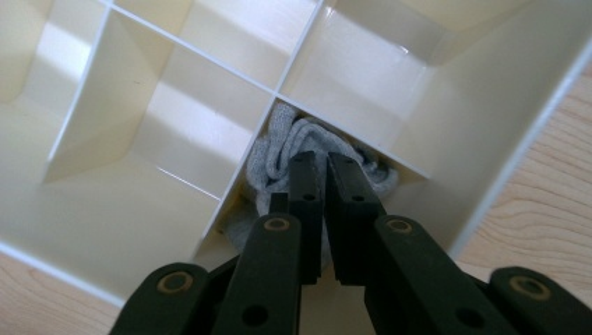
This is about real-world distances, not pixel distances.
(1) What's the as-the-crow-flies distance from the spot at 443,138 to the spot at 77,21?
Solution: 16.5 cm
(2) Length of the straight line joining the spot at 222,25 and the spot at 252,46?
Solution: 1.6 cm
(3) What's the spatial distance between the spot at 440,18 and the spot at 208,64?
Solution: 10.6 cm
(4) Let me know how far beyond the spot at 443,138 the spot at 222,25 sits along the viewing direction.
Solution: 3.3 cm
(5) Where along the depth axis is the spot at 77,21, counting from the camera?
Solution: 13.8 cm
